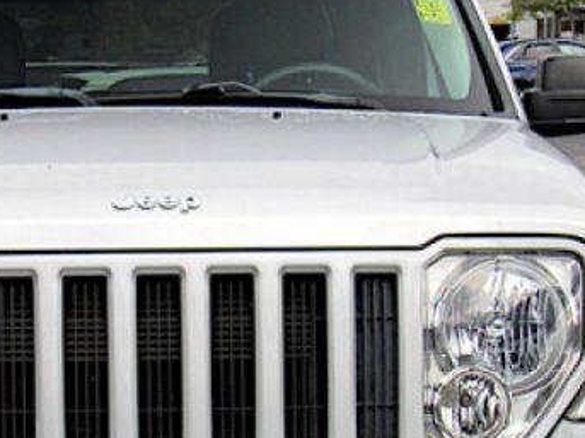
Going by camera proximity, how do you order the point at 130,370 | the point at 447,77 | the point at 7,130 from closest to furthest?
the point at 130,370 → the point at 7,130 → the point at 447,77

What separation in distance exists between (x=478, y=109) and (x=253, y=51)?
23.9 inches

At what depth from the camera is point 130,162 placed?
3564mm

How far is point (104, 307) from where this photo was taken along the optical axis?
3232mm

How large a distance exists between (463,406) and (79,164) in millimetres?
808

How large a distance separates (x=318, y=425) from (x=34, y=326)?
49 cm

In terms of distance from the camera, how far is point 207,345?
10.5 ft

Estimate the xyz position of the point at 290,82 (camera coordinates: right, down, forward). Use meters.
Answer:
(0.00, -0.33, 4.92)

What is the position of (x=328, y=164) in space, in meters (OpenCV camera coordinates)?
(0.06, -0.10, 3.60)

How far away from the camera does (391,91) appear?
4.90 metres

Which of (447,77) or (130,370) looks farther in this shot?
(447,77)

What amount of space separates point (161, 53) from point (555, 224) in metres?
1.92

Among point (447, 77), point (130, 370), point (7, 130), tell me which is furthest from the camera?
point (447, 77)

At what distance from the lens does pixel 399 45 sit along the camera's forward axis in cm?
504

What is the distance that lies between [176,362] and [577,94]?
7.30 ft

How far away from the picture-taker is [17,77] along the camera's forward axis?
4863 mm

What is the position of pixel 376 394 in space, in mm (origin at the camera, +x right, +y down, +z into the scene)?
(137, 288, 3309)

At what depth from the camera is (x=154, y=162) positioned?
11.7 ft

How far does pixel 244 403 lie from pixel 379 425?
23cm

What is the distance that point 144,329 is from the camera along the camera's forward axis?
323 cm

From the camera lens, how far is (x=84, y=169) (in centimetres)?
353

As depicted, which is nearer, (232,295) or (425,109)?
(232,295)

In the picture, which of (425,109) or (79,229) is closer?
(79,229)
